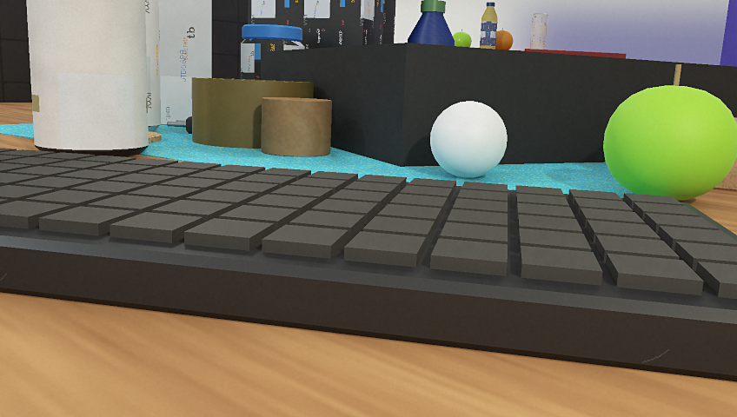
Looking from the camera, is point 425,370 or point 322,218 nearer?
point 425,370

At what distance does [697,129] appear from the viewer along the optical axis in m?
0.292

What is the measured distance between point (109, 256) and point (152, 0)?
1.473ft

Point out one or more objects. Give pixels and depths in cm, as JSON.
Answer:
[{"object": "cylinder", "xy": [295, 127], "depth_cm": 43.0}]

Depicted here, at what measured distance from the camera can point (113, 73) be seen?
38.1 cm

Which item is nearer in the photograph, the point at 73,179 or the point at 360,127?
the point at 73,179

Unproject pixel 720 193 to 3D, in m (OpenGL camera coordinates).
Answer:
(0.194, 0.008, -0.360)

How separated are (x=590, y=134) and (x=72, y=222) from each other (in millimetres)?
394

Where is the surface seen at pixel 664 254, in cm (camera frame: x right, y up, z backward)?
(6.7, -1.1, -14.8)

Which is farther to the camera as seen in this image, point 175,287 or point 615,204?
point 615,204

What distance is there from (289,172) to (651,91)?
180 millimetres

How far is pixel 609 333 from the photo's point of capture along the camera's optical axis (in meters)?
0.125

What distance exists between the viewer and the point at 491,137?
34.9 cm

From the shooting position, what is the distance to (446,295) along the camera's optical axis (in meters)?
0.131

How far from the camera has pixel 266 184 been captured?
0.722 feet

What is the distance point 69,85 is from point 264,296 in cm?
29.1

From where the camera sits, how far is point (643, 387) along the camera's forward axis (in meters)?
0.120

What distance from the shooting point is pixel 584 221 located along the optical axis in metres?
0.190
